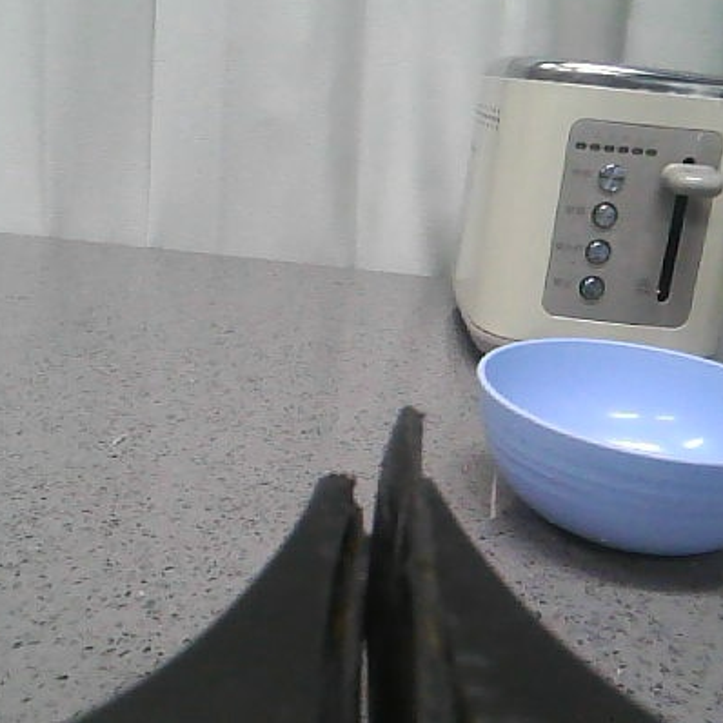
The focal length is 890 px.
Does reaching the white appliance located at 611,173 mean moving the hand left or right? Answer: right
Determine the axial distance between the fingertips and the white appliance located at 611,173. Answer: 0.384 m
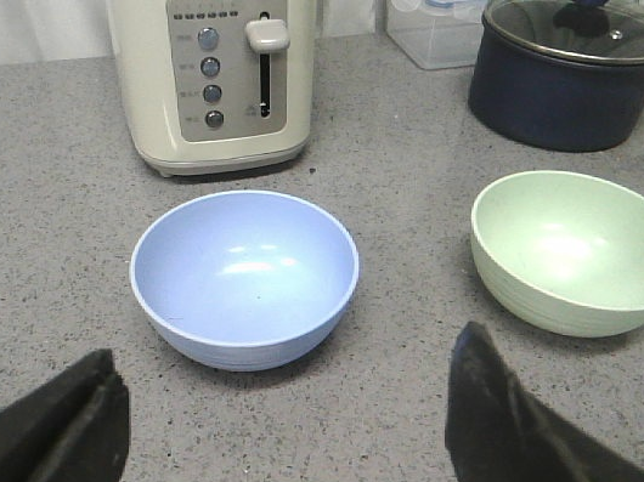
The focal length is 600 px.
Does reaching the white appliance located at 218,72 mean moving the hand left or right? Answer: left
Determine the axial distance between the fingertips and the white appliance located at 218,72. Answer: 0.353 m
